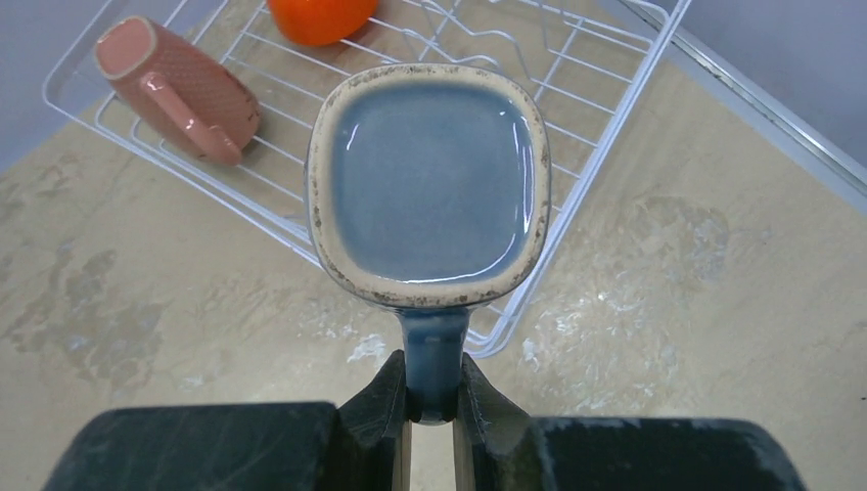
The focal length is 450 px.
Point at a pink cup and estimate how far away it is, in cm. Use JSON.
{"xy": [179, 90], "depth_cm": 31.9}
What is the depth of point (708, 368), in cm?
30.6
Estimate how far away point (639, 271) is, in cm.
33.2
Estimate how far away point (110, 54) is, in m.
0.310
